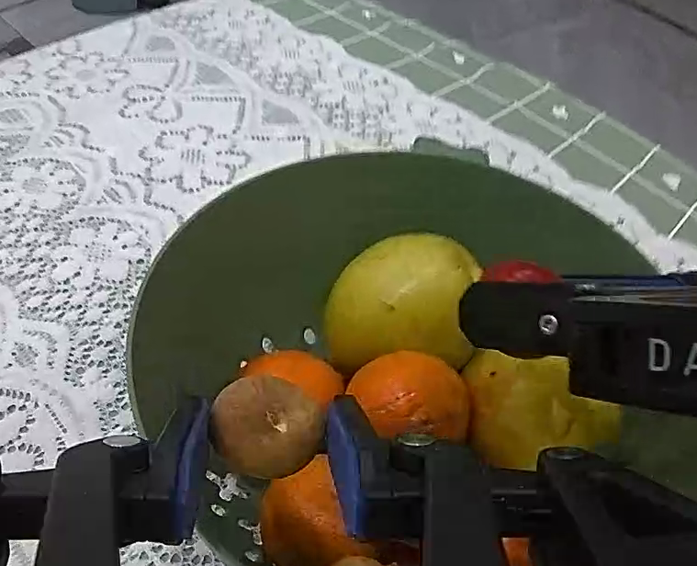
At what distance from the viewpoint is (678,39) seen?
1791mm

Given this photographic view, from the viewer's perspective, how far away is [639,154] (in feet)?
1.519

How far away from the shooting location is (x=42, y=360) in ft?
0.932

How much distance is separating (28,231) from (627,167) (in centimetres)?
38.9

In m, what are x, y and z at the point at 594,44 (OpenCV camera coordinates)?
(0.658, -0.612, 1.643)

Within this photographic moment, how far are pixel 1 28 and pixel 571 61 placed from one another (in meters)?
1.381

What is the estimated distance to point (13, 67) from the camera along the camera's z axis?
465 millimetres

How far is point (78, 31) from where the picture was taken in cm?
142.5

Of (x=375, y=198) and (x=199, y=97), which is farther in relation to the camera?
(x=199, y=97)

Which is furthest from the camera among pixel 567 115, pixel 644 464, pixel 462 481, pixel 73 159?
pixel 567 115

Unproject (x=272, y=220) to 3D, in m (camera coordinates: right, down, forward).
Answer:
(-0.030, -0.024, 0.265)

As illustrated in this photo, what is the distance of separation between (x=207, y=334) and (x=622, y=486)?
0.176 m

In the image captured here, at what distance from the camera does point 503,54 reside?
4.950 ft

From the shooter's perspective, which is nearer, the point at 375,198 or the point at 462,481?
the point at 462,481

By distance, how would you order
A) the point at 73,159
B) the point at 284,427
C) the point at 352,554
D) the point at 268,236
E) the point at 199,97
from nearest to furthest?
the point at 284,427 → the point at 352,554 → the point at 268,236 → the point at 73,159 → the point at 199,97

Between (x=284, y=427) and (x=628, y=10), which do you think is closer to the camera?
(x=284, y=427)

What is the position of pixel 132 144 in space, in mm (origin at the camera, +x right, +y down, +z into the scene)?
(-134, -86, 408)

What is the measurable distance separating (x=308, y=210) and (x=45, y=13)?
1534 millimetres

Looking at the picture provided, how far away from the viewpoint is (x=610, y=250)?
0.860ft

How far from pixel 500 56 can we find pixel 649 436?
142.2 centimetres

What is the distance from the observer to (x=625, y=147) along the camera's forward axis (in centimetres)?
46.9

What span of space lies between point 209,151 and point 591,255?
9.56 inches

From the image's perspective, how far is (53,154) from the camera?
392 mm
